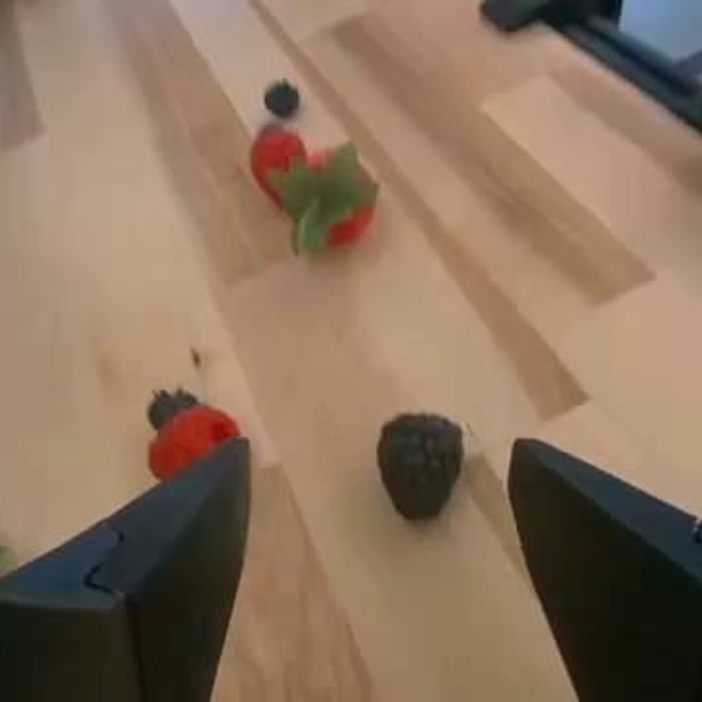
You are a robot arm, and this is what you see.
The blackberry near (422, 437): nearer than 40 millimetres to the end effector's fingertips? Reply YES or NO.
NO
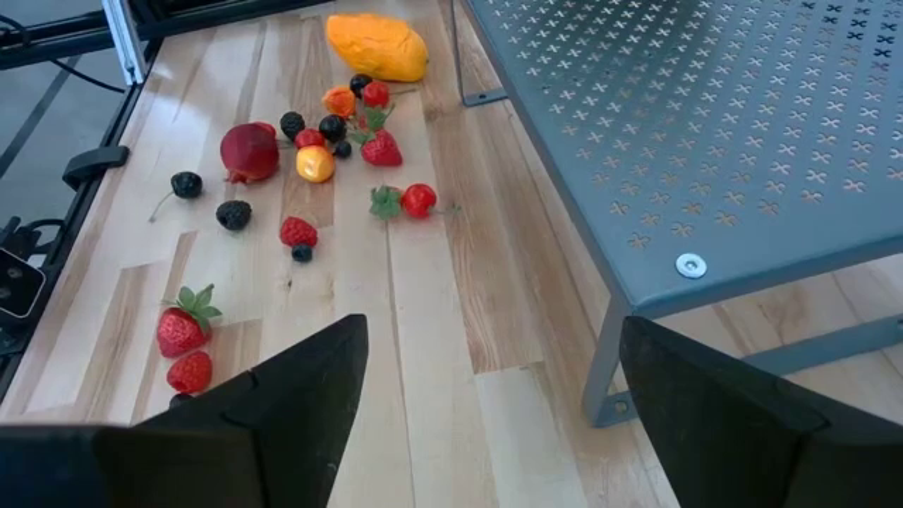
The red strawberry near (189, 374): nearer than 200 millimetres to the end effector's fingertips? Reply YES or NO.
NO
